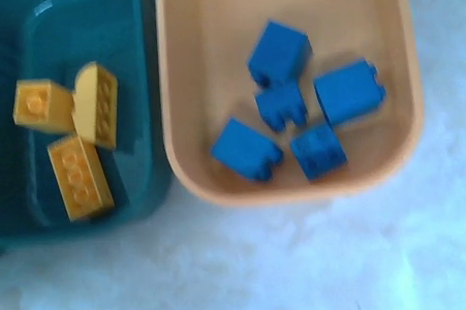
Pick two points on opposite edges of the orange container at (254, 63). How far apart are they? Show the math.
Real span ≈ 16.5 cm
Edges: (161, 69), (415, 55)
Span in pixels = √((415 - 161)² + (69 - 55)²) = 254 px
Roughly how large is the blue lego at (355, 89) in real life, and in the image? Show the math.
Real span ≈ 4.1 cm
Edges: (319, 104), (376, 81)
Span in pixels = √((376 - 319)² + (104 - 81)²) = 61 px
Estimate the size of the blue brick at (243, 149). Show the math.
Real span ≈ 4.4 cm
Edges: (219, 135), (271, 166)
Span in pixels = √((271 - 219)² + (166 - 135)²) = 61 px
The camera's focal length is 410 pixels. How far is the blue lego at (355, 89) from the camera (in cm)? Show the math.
Distance = focal length · real span / span in pixels = 410 · 4.1 / 61 = 27.6 cm
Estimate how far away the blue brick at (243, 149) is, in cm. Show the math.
Distance = focal length · real span / span in pixels = 410 · 4.4 / 61 = 29.6 cm
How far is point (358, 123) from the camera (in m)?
0.304
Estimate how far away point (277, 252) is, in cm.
31.0
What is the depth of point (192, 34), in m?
0.332
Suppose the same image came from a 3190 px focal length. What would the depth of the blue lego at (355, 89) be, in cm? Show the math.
Distance = focal length · real span / span in pixels = 3190 · 4.1 / 61 = 214.4 cm
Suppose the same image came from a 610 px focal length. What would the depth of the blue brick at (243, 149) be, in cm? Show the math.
Distance = focal length · real span / span in pixels = 610 · 4.4 / 61 = 44.0 cm
